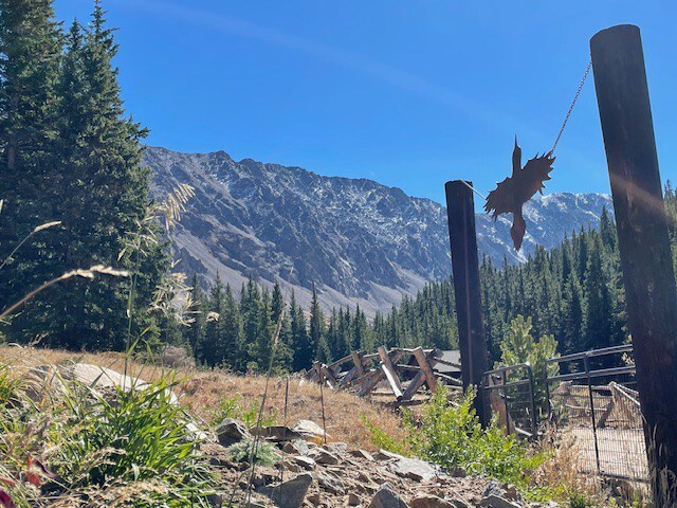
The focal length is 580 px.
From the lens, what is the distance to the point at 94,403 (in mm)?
3404

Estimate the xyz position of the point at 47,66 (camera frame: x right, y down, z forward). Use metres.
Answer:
(-12.69, -8.18, 25.17)

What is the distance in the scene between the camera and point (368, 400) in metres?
13.4

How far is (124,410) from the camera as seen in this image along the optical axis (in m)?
3.02

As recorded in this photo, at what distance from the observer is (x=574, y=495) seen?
15.8 feet

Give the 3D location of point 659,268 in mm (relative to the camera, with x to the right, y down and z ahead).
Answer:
(2573, 114, 4633)

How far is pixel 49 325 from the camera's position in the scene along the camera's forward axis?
21859 mm

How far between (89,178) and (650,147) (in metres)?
24.2

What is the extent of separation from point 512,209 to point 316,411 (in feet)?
19.8

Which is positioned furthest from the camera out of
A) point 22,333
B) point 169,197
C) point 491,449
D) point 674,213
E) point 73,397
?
point 674,213

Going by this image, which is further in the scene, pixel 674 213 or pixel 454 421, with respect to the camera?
pixel 674 213

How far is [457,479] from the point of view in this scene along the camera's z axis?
467 cm

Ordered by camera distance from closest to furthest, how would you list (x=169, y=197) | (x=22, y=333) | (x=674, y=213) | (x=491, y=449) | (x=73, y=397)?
(x=73, y=397) → (x=169, y=197) → (x=491, y=449) → (x=22, y=333) → (x=674, y=213)

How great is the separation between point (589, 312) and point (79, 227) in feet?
229

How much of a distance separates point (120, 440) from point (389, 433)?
585cm

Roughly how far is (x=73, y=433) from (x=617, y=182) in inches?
173

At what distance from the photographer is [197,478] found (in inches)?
130

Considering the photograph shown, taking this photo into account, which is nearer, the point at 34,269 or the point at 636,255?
the point at 636,255

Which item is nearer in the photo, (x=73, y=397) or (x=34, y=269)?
(x=73, y=397)

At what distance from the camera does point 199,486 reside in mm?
3184

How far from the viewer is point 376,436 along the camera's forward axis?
601cm

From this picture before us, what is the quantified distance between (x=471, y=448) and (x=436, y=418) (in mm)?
431

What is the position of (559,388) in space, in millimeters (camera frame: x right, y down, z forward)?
(5112, 3126, 13398)
